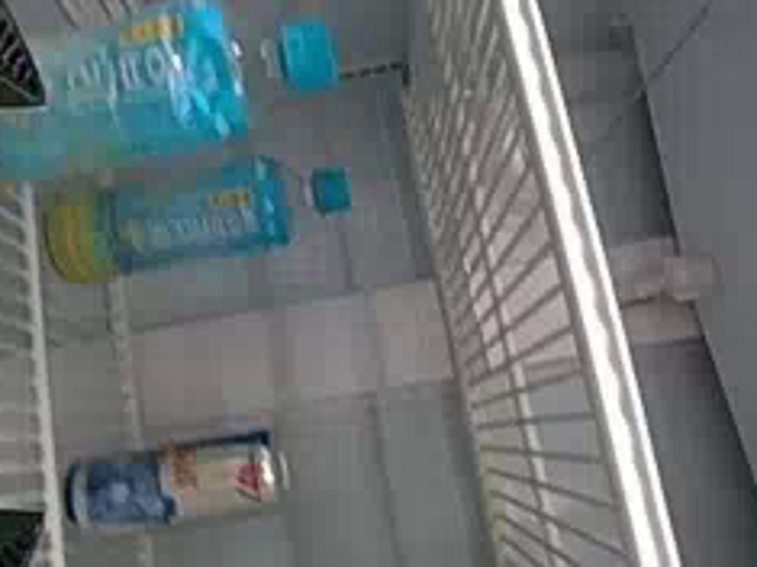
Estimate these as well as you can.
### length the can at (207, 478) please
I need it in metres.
0.133

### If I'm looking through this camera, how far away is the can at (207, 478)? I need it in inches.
16.3

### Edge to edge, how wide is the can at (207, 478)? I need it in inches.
1.6

